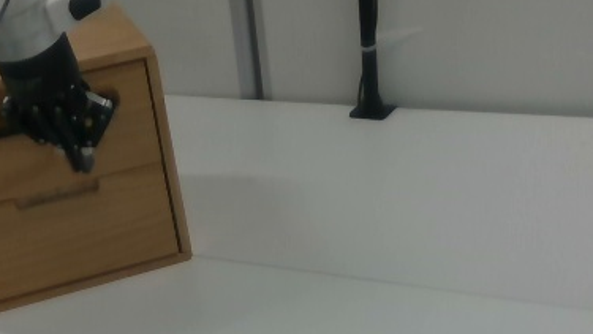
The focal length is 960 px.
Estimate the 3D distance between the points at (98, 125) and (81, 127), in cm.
4.6
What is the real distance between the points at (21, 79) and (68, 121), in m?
0.076
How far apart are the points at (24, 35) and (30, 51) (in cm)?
1.8
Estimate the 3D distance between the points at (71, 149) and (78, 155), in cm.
1.2
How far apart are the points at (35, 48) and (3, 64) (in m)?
0.046
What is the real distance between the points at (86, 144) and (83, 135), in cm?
1.1
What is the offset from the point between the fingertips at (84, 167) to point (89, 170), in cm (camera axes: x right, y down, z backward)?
0.7, 0.5, 1.0
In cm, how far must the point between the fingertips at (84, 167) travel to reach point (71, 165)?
1.8
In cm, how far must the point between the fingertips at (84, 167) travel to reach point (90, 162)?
2.2
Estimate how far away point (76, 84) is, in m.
0.946
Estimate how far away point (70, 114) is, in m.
0.977
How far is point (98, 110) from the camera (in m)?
0.971
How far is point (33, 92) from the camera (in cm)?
92.5
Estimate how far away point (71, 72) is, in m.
0.935
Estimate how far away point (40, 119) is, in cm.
98.5
